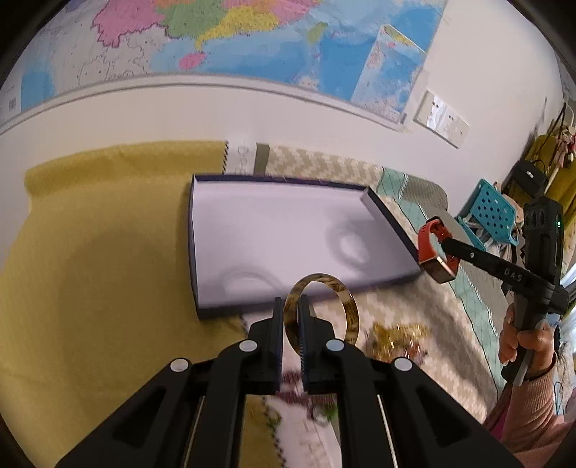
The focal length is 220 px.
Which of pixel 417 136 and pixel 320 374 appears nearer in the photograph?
pixel 320 374

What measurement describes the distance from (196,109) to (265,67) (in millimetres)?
124

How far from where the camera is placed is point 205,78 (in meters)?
0.23

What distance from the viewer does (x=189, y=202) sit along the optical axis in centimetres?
22.5

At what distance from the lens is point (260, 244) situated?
0.818 feet

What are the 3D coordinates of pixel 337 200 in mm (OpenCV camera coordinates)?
(83, -81, 359)

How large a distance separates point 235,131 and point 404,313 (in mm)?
366

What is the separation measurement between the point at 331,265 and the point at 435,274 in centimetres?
12.2

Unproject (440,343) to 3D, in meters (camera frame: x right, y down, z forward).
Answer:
(0.203, 0.126, 0.223)

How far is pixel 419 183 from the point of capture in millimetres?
514

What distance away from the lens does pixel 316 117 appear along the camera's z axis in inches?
13.36

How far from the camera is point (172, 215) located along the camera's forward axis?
0.25m

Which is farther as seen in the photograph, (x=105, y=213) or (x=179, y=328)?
(x=105, y=213)

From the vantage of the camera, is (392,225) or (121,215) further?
(392,225)

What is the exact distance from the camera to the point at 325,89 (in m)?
0.30

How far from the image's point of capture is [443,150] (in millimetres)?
469

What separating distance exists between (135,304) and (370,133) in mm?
482

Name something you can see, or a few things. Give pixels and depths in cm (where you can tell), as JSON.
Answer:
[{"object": "mustard-yellow cloth", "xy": [90, 252]}, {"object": "brown tortoiseshell bangle", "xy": [347, 310]}, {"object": "shallow white-lined box", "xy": [274, 230], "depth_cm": 27.0}]
